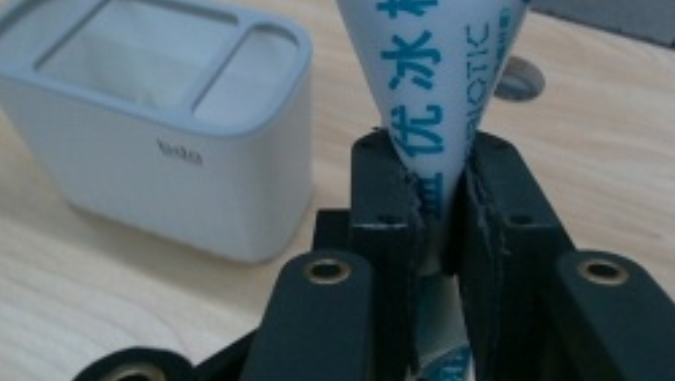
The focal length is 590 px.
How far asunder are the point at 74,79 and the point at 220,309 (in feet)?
0.441

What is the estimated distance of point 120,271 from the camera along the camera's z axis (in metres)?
0.324

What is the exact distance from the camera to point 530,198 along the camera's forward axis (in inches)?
3.15

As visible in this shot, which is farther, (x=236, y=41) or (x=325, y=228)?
(x=236, y=41)

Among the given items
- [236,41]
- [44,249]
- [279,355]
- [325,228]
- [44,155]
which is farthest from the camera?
[44,249]

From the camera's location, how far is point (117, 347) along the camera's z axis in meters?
0.300

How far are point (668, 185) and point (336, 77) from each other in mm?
231

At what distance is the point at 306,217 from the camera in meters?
0.345

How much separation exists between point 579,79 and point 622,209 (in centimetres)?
11.3

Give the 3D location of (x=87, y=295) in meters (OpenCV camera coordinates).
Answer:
(-0.128, 0.053, 0.316)

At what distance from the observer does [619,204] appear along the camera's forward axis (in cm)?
34.9

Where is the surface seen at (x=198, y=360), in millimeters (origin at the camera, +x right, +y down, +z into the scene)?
(-66, 82, 296)

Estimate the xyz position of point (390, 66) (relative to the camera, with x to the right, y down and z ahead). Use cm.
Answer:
(0.7, -1.7, 7.9)

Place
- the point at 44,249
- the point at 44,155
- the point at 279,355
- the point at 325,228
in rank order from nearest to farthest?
the point at 279,355 < the point at 325,228 < the point at 44,155 < the point at 44,249

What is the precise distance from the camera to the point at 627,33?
1331mm

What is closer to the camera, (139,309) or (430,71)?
(430,71)

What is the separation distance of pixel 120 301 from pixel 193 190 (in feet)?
0.273

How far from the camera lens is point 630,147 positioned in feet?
1.233

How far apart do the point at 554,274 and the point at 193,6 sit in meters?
0.253

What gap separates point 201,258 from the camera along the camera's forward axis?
0.330 m

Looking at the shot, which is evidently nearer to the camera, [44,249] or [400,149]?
[400,149]

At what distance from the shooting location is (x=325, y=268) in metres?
0.073

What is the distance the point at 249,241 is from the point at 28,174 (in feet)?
0.514
